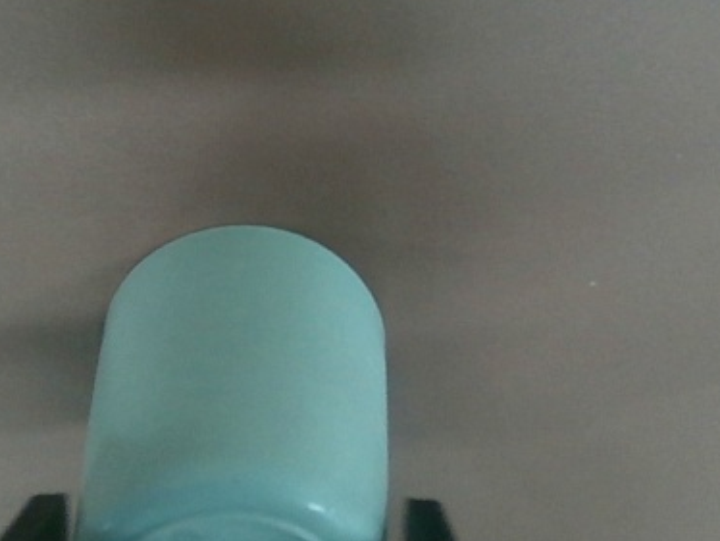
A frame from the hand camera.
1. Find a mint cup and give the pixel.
column 239, row 430
